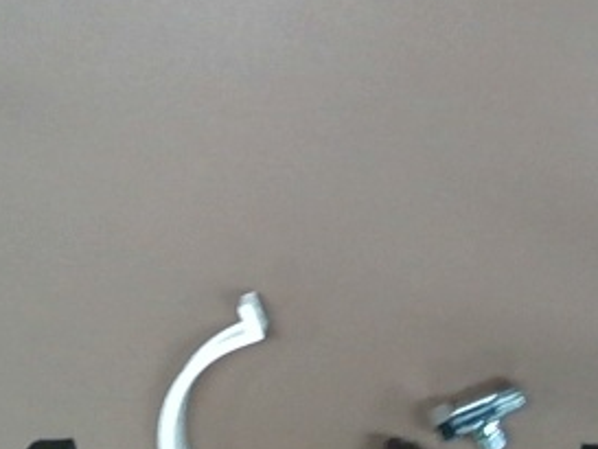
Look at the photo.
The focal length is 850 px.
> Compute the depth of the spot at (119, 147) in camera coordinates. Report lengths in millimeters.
566 mm
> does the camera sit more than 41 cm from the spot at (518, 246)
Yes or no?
yes
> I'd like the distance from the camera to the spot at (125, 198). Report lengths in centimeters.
57.2 cm
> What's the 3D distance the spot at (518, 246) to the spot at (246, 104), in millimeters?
198 mm
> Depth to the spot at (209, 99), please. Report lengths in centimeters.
55.2 cm
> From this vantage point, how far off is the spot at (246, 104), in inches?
21.6 in
